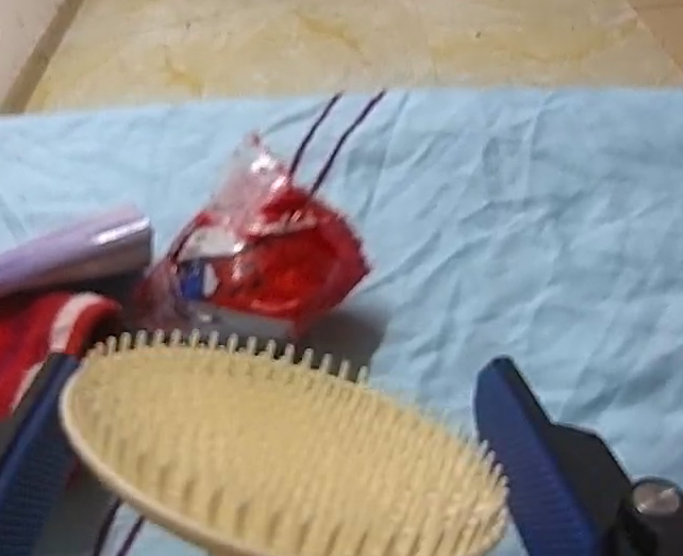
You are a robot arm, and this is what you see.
### what depth is the point at 178,317 at
Answer in a sentence.
It's roughly 7.0 in from the lens.

### Tell me how far into the scene the point at 676,119 sits, measured from the camera. Answer in a sentence.
I'd say 8.2 in.

### Which of the point at 280,46 and the point at 540,461 is at the front, depth-wise? Answer in a sentence.
The point at 540,461 is nearer.

### Compute the depth of the point at 635,380 in camera coordinates. Tell me briefly.
Somewhere near 6.2 in.

### How far away does the point at 260,505 sit from the point where this was shot? Tell me briefly.
Close to 3.4 in.

### What's the distance from my viewpoint to the point at 236,134? Tell me briefly.
Close to 9.7 in.

